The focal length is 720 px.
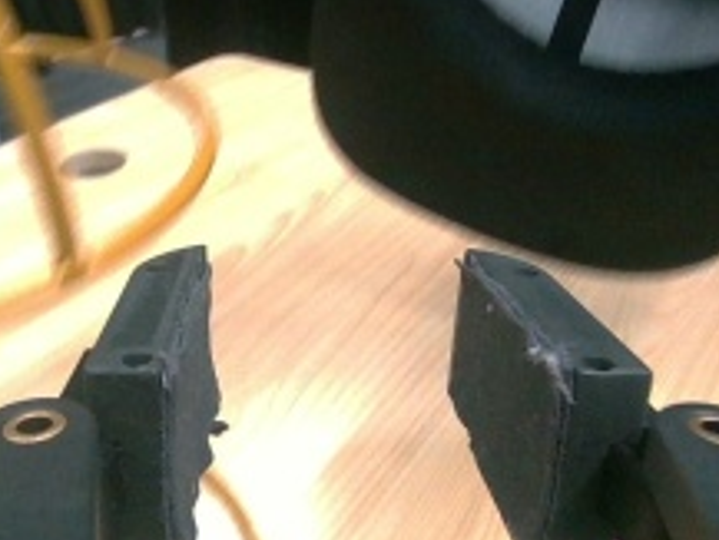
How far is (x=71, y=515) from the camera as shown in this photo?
55 mm

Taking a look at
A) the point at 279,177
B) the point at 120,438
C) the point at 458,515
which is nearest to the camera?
the point at 120,438

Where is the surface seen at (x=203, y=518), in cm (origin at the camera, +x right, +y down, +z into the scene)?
(-6.2, 9.8, 27.5)

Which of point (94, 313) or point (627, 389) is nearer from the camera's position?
point (627, 389)

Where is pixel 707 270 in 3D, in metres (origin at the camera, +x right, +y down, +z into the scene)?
(0.196, 0.000, 0.436)

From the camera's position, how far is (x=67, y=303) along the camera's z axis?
0.382 meters

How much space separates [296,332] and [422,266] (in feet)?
0.310

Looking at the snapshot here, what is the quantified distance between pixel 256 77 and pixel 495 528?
0.507 metres

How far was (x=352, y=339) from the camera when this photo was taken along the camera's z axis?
1.216 ft

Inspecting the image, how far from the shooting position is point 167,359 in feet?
0.249

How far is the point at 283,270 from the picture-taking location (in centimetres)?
41.8

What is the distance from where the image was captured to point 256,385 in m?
0.338

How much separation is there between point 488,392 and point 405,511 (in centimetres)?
20.6

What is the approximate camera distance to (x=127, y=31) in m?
2.482

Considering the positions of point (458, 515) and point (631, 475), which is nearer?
point (631, 475)

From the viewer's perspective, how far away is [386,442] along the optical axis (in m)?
0.315

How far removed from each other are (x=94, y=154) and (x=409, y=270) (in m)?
0.271
